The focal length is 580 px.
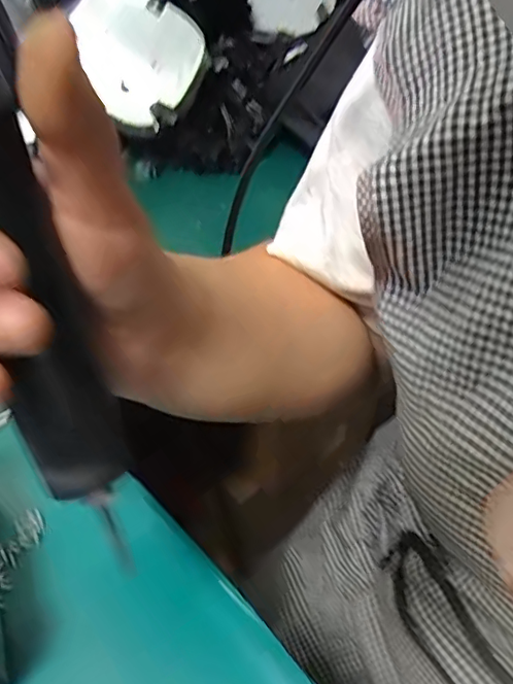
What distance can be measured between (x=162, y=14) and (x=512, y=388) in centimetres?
51.9

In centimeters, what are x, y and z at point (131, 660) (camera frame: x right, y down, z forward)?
(-6.3, 16.0, 27.2)

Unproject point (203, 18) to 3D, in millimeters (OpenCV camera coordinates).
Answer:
(-52, -306, 578)

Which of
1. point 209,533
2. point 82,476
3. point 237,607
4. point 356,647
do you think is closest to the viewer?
point 82,476

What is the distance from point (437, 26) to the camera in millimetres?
253

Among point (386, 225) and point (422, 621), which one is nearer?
point (386, 225)

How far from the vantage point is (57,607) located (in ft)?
0.912

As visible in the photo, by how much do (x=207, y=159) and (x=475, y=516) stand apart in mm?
455

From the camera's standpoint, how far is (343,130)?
31.1 cm

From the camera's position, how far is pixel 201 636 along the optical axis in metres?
0.285

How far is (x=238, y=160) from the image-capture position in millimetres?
621

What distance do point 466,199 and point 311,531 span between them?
36.0cm

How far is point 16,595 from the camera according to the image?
285 millimetres

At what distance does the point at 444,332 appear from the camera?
10.12 inches

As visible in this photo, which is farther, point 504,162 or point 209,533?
point 209,533

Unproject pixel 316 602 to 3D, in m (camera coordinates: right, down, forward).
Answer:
(0.050, 0.215, 0.461)

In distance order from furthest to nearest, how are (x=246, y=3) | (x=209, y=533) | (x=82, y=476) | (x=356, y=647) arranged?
(x=209, y=533) > (x=246, y=3) > (x=356, y=647) > (x=82, y=476)

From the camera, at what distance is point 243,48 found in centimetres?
63.9

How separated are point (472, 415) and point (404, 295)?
2.68 inches

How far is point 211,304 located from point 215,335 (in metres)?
0.025

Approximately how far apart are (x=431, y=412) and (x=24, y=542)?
0.227 m

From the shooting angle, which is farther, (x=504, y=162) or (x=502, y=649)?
(x=502, y=649)

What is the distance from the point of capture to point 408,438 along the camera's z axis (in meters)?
0.289
